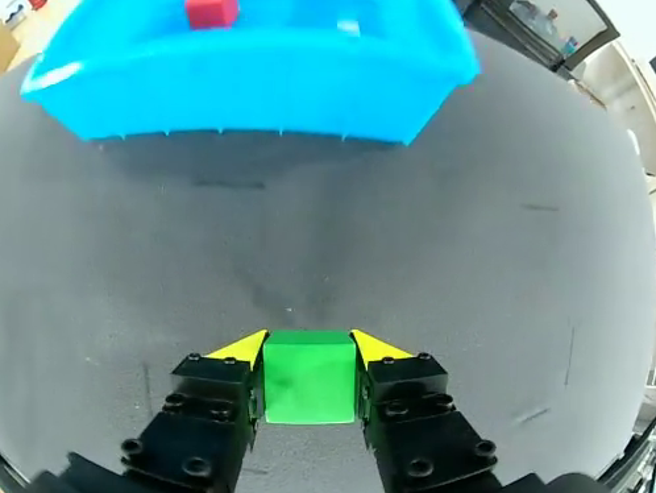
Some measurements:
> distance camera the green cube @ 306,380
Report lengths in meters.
Its depth is about 0.090 meters.
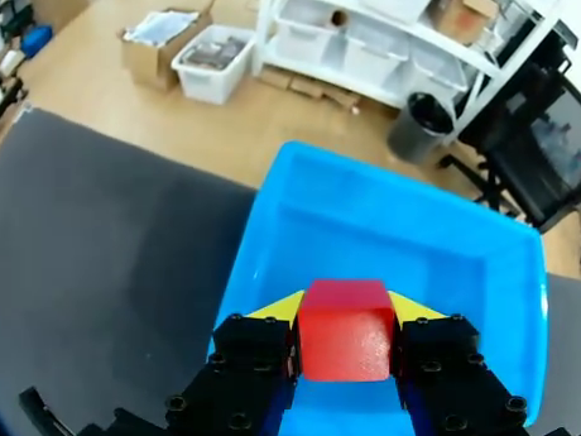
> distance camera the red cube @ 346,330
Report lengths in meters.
Its depth is about 0.090 meters.
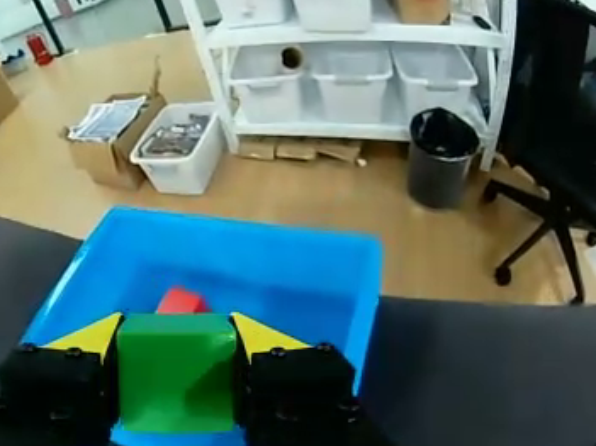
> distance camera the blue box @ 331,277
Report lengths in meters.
Its depth is about 0.269 meters.
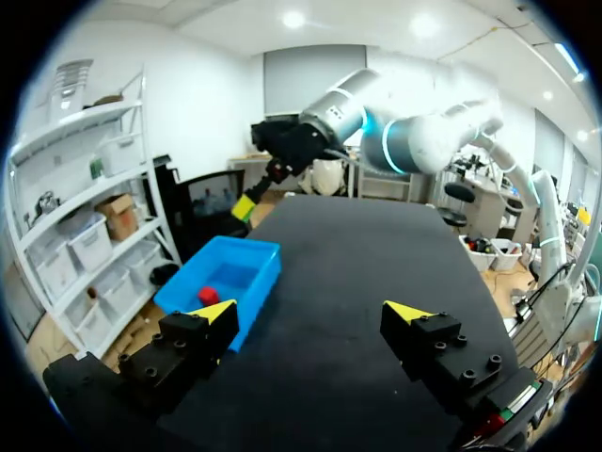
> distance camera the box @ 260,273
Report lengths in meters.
Its depth is about 0.331 meters.
